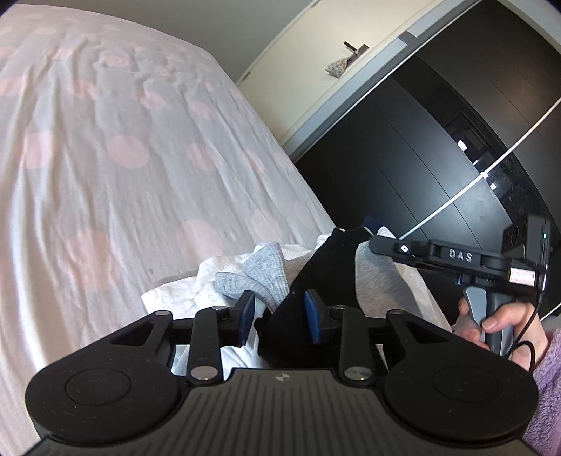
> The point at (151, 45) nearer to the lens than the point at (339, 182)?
Yes
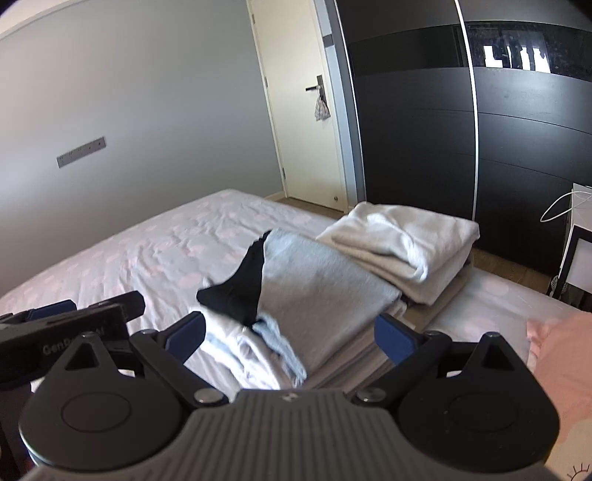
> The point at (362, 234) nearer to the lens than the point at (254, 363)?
No
